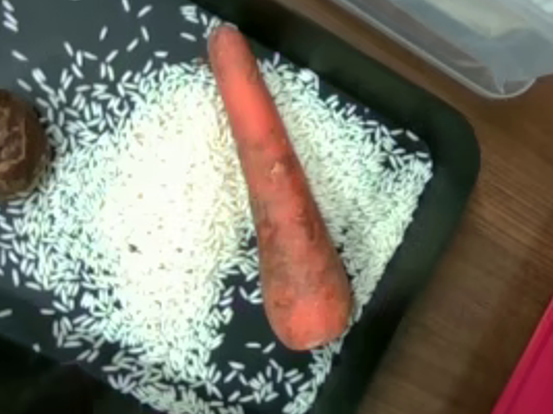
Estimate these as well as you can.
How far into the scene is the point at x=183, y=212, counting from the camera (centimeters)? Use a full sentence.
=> The camera is separated from the point at x=183, y=212 by 31.6 centimeters.
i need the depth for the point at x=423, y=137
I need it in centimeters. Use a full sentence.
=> The point at x=423, y=137 appears at a camera distance of 32.2 centimeters.
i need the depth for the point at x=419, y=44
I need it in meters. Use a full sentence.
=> The point at x=419, y=44 lies at roughly 0.321 meters from the camera.
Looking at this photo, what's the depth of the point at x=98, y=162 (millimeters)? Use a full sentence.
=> Seen from the camera, the point at x=98, y=162 lies at a depth of 315 millimeters.
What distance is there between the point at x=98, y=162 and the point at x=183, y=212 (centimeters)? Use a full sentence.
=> A straight line from the point at x=98, y=162 to the point at x=183, y=212 would be 4.2 centimeters long.
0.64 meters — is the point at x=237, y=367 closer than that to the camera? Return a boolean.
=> True
